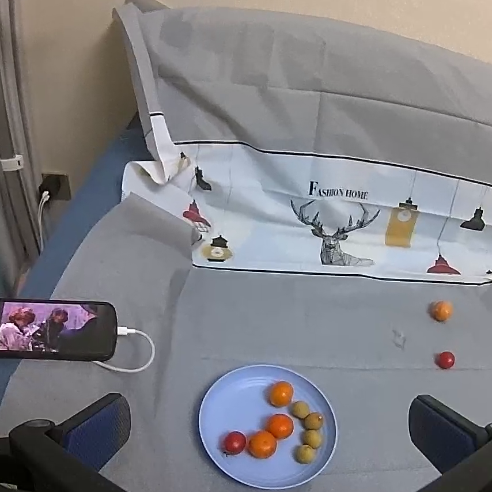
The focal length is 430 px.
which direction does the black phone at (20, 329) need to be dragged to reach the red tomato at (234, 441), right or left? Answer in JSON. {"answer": "right"}
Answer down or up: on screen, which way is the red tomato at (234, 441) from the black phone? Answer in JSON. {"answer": "down"}
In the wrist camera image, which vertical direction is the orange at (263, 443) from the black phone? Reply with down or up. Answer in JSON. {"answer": "down"}
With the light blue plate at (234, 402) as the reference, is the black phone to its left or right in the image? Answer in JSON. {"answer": "left"}
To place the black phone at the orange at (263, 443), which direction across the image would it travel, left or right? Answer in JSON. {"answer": "right"}
